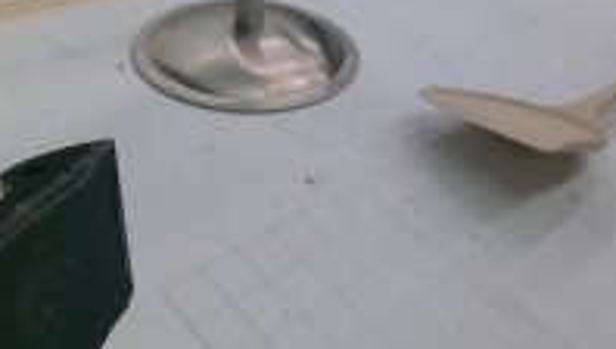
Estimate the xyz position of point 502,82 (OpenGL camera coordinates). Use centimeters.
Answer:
(13.7, 6.5, -46.1)

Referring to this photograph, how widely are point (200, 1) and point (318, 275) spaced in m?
0.271

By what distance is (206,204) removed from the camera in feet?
1.127

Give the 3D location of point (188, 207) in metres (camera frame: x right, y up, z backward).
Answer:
(-0.058, -0.015, -0.341)

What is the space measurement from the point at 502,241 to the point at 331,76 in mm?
166

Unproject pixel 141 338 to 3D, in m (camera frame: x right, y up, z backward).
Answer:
(-0.065, -0.064, -0.280)

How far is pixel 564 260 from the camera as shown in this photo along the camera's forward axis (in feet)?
1.081

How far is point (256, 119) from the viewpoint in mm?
402

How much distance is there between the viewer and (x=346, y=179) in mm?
367

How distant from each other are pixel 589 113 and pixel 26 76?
1.143 ft

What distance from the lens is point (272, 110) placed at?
410 millimetres

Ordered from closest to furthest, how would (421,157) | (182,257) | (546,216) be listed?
(182,257) → (546,216) → (421,157)

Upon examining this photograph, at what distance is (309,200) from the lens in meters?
0.350

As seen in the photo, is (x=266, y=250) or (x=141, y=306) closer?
(x=141, y=306)

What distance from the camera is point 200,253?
31.8 cm

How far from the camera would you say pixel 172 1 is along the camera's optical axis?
20.14 inches

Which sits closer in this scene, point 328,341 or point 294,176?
point 328,341

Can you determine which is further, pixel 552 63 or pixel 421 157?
pixel 552 63

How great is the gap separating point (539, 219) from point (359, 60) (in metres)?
0.174

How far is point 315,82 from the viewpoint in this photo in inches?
17.08

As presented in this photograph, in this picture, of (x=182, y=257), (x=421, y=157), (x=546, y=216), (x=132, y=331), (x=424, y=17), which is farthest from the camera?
(x=424, y=17)

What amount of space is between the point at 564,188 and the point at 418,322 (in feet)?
0.458

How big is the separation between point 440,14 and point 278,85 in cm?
18.5
